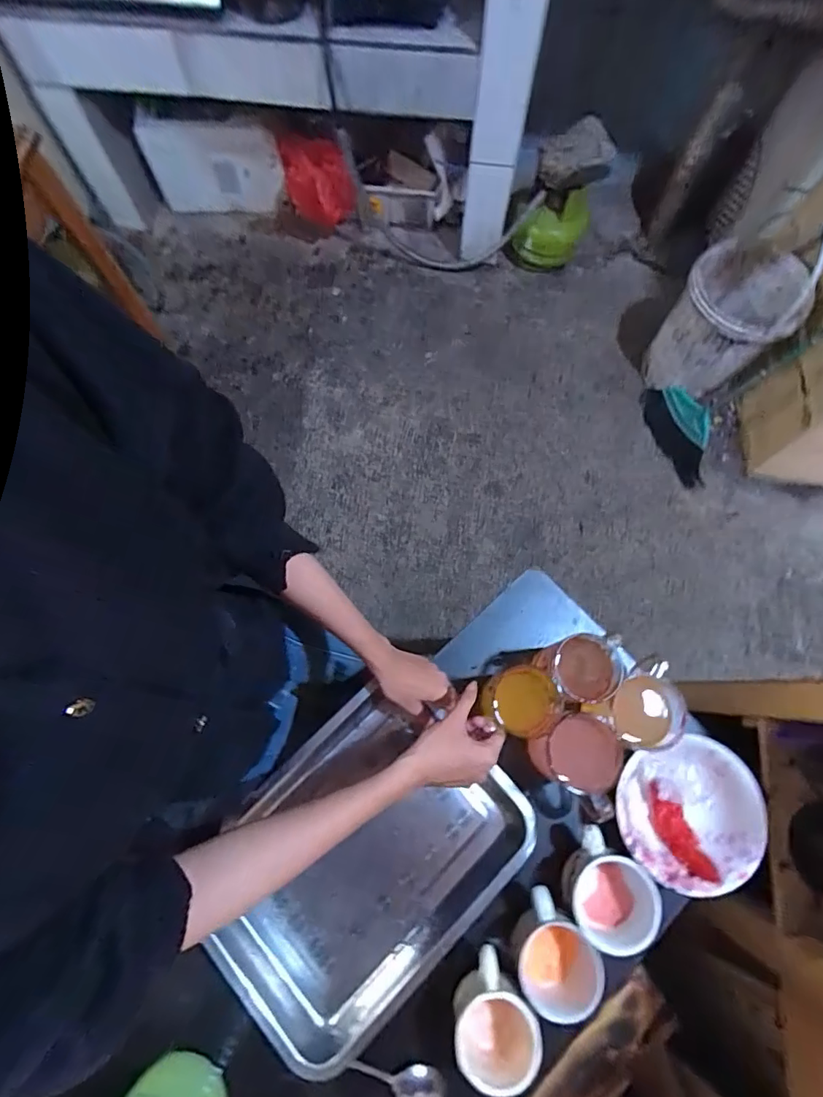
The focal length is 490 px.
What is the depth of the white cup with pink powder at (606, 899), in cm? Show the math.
Endpoints: (568, 860), (655, 940)
Real span ~ 12.9 cm
Span in the image = sqrt((655 - 568)**2 + (940 - 860)**2) = 118 px
Distance from the camera = focal length * real span / span in the image = 490 * 12.9 / 118 = 53.6 cm
